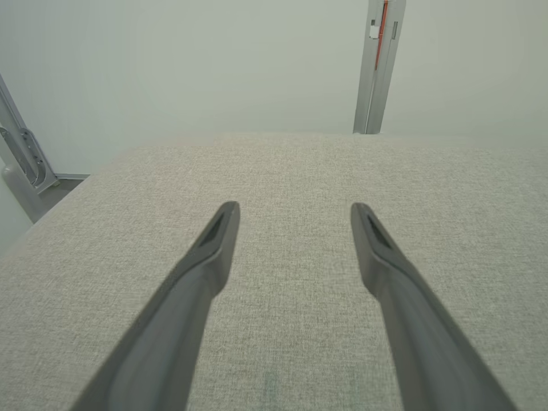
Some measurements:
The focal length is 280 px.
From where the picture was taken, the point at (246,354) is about 176 millimetres away.
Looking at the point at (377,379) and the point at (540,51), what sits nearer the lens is the point at (377,379).
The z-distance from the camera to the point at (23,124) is 850 millimetres.
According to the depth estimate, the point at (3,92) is 782 millimetres from the camera.
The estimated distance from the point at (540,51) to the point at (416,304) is 831 millimetres.
